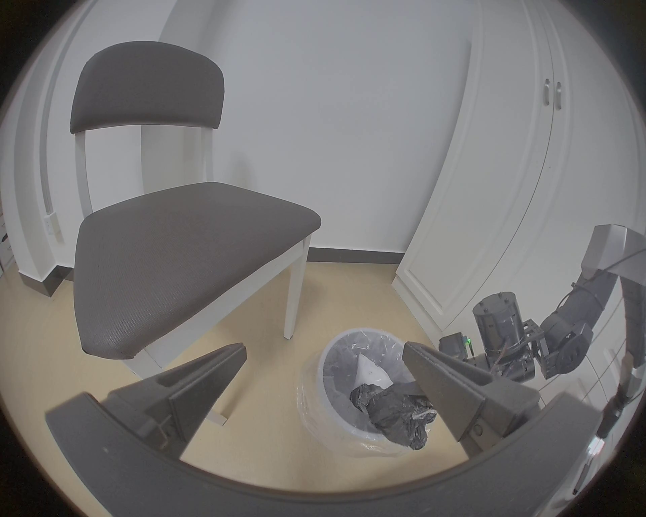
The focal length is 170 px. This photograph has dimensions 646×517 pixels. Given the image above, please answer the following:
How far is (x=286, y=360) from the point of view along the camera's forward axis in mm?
492

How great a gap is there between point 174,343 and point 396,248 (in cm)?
116.7

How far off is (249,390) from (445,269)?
800mm

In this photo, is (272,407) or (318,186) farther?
(318,186)

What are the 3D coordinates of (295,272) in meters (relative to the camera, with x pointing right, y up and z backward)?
(-0.065, -0.032, -0.405)

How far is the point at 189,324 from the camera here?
0.488 feet

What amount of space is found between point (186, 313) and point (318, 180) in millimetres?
741

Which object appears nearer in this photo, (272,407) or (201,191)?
(201,191)

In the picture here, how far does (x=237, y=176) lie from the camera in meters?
0.64

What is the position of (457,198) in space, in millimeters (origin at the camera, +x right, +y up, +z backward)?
(525, 235, -554)

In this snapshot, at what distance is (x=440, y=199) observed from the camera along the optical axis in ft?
2.08

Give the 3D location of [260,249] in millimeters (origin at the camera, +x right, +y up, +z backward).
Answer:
(-74, 12, -201)

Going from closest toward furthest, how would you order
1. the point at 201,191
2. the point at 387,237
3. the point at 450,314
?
the point at 201,191 < the point at 450,314 < the point at 387,237

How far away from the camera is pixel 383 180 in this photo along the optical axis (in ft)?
2.63

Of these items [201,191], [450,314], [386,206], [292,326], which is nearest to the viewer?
[201,191]

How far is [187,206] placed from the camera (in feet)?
0.82

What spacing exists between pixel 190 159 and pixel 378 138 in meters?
0.81

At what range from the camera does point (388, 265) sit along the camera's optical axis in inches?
44.45

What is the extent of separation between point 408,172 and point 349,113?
426 mm

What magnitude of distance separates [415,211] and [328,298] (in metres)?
0.73

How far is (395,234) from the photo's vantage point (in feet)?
3.35

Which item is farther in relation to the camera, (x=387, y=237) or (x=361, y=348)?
(x=387, y=237)

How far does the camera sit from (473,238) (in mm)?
499
